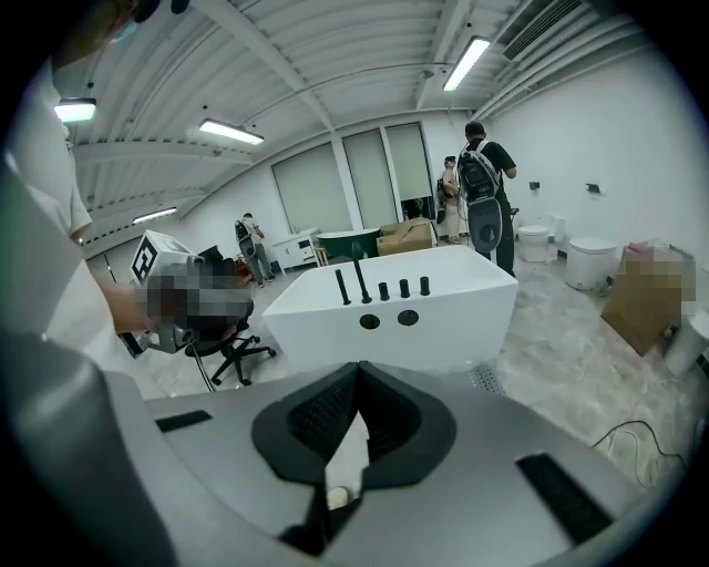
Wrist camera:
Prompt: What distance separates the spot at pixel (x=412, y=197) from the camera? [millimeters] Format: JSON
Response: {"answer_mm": 3289}

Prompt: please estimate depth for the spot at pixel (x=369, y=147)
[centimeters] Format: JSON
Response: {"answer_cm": 297.6}

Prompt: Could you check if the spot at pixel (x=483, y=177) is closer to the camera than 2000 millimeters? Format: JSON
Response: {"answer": true}

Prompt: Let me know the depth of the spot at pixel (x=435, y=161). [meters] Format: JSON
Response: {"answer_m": 2.773}

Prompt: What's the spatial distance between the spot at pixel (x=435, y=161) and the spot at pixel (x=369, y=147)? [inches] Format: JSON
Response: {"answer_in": 54.3}

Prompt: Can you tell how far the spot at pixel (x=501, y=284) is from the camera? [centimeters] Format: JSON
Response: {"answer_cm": 68.8}

